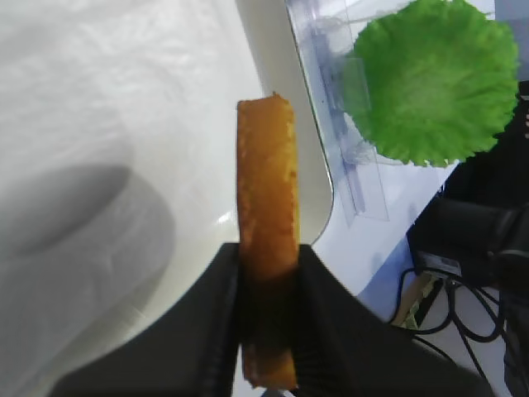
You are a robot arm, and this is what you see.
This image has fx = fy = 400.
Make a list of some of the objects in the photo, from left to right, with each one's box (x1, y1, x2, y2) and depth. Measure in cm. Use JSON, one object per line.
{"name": "white plastic tray", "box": [0, 0, 332, 397], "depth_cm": 19.4}
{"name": "clear plastic holder", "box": [286, 0, 393, 223], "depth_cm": 29.3}
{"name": "green leaf-shaped object", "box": [342, 0, 518, 166], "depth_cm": 27.7}

